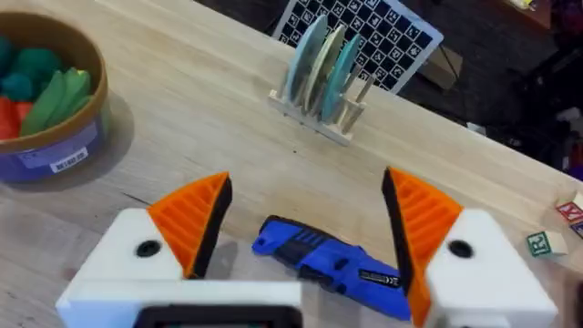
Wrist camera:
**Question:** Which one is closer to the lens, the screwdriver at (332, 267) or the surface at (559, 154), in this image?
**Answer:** The screwdriver at (332, 267).

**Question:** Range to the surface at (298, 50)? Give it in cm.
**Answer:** 38.0 cm.

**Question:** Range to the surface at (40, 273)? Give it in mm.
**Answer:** 292 mm.

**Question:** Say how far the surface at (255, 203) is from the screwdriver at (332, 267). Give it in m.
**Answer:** 0.113 m.

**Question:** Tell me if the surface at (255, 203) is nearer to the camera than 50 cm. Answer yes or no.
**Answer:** Yes.

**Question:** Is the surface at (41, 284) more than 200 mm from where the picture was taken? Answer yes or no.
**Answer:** Yes.

